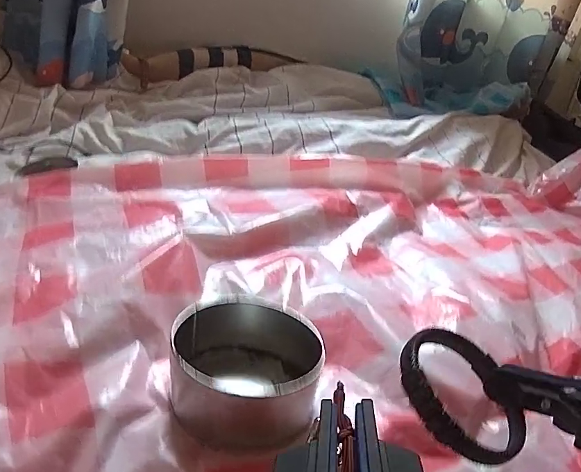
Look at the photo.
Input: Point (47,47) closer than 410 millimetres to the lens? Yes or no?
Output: no
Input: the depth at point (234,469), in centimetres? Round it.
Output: around 21 centimetres
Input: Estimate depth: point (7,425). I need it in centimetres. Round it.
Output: around 19 centimetres
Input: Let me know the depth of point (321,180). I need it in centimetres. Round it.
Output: around 58 centimetres
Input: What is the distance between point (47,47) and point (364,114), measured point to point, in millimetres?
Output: around 679 millimetres
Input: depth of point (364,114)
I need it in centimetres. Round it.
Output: around 93 centimetres
